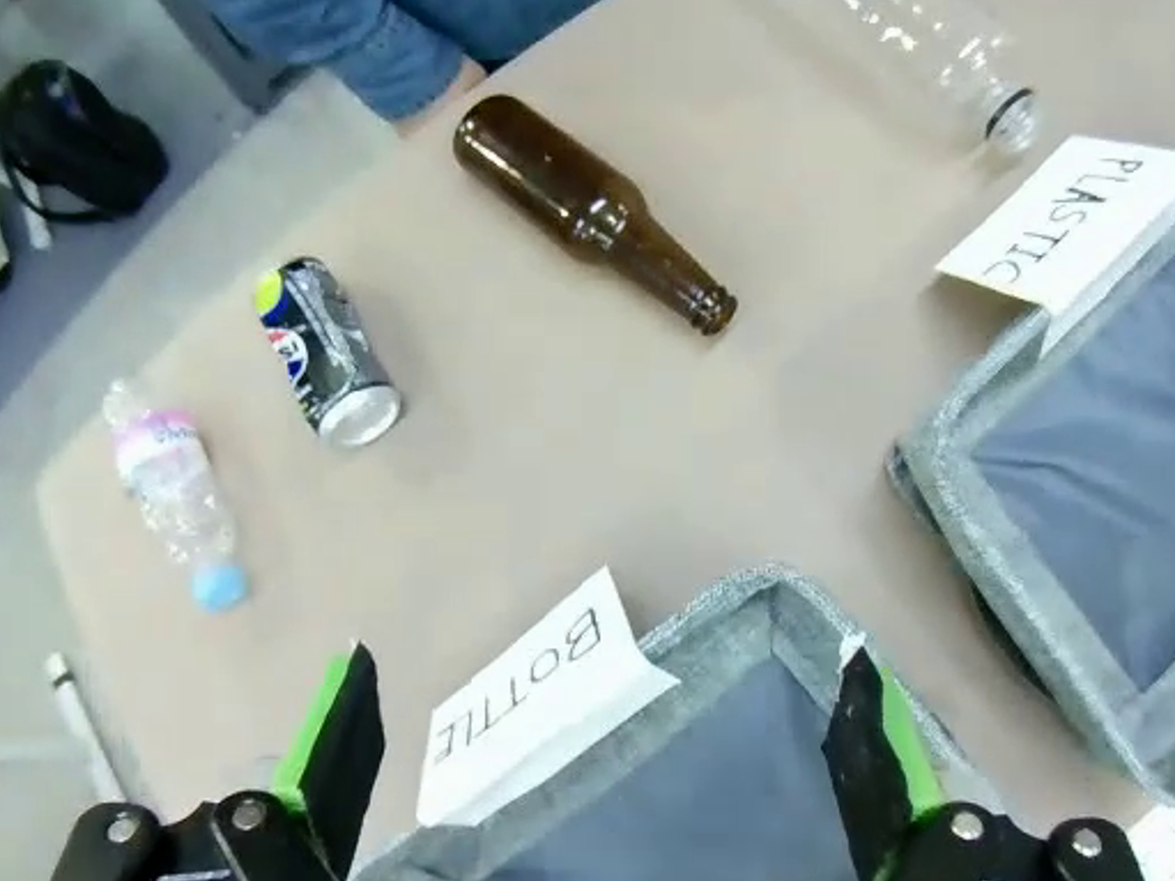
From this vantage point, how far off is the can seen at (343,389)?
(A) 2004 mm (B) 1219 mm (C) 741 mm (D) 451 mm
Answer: D
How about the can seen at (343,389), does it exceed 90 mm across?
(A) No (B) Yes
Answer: A
